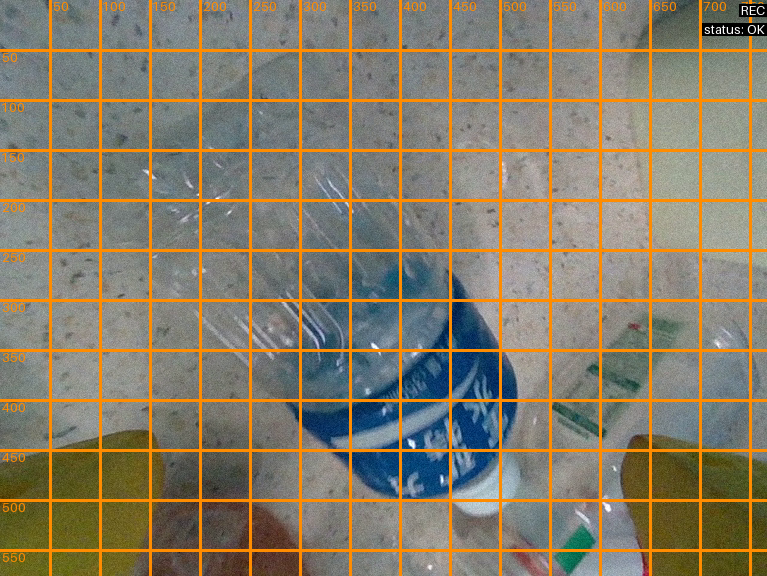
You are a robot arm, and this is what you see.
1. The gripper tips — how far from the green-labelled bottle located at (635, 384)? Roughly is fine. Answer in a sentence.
The fingertips are 16 cm from the green-labelled bottle located at (635, 384).
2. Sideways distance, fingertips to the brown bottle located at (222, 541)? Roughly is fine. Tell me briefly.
Should be 5 cm to the left.
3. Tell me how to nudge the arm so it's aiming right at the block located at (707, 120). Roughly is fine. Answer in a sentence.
Shift 13 cm to the right and 5 cm up.
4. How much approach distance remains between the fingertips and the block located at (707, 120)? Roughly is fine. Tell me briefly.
Estimated 14 cm.
